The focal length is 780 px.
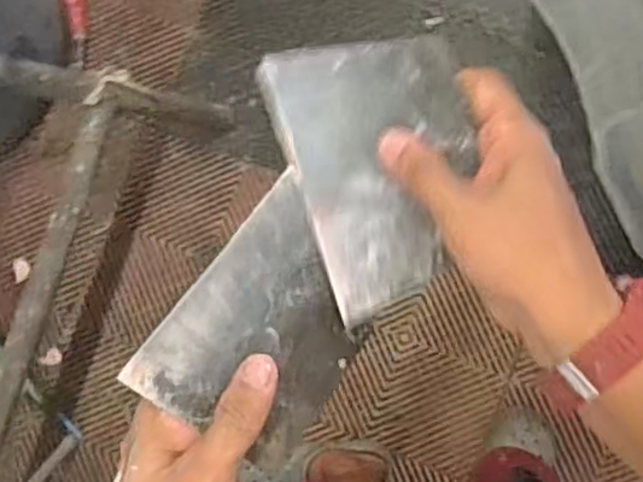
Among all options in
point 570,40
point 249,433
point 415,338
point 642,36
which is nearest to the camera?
point 249,433

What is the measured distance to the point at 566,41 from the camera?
1.063 meters

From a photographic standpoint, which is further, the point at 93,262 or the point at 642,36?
the point at 93,262

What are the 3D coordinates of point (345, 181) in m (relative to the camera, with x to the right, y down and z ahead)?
(0.013, -0.033, 0.424)

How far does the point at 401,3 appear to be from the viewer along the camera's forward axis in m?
1.528

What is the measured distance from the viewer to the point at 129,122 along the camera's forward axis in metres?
1.493

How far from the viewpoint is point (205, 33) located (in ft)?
5.099

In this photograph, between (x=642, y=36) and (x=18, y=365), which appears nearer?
(x=642, y=36)

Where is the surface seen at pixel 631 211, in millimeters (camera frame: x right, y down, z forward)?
(346, -33, 863)

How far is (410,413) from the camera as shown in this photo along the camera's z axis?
1.452 meters

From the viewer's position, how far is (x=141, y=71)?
5.168 feet

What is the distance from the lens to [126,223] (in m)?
1.528

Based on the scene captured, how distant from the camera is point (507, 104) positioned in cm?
40.0

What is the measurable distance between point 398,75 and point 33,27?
1.110 metres

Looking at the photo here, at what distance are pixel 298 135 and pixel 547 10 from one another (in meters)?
0.781

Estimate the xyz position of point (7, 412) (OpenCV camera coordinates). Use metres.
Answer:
(-0.490, 0.269, 1.222)

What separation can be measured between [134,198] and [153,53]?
0.975 feet

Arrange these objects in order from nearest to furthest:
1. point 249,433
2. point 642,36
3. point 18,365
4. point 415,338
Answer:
point 249,433 < point 642,36 < point 18,365 < point 415,338

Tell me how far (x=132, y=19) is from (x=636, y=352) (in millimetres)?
1412

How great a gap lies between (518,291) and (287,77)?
0.166 metres

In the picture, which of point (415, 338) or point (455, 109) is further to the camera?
point (415, 338)

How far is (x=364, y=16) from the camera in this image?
1.536 meters

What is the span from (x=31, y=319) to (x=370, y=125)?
3.108 feet
